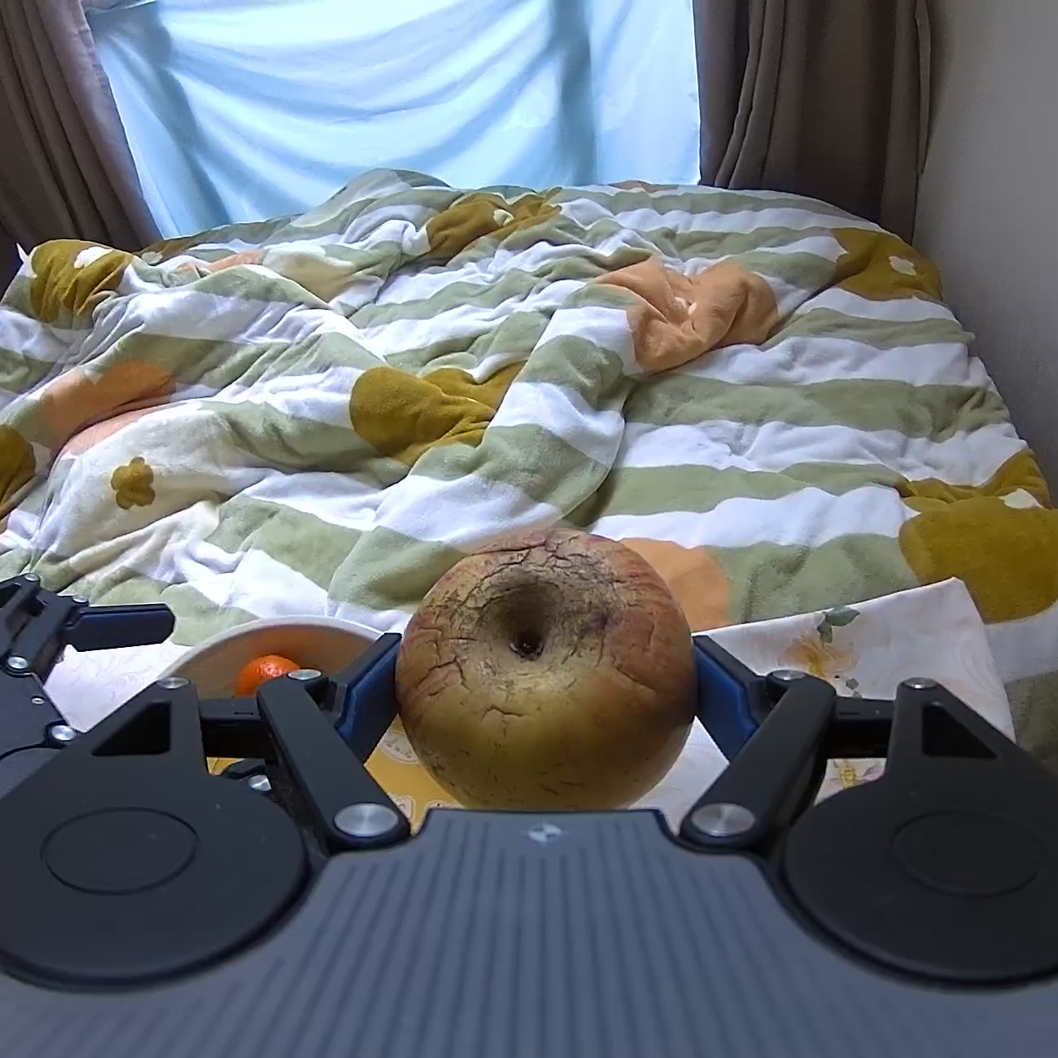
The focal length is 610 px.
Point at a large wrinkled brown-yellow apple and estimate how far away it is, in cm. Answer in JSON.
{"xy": [546, 679], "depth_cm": 10.4}
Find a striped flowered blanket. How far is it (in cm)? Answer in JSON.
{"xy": [534, 382], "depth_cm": 58.1}
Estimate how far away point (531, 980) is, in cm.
3.6
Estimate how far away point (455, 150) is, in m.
1.142
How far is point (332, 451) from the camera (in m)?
0.613
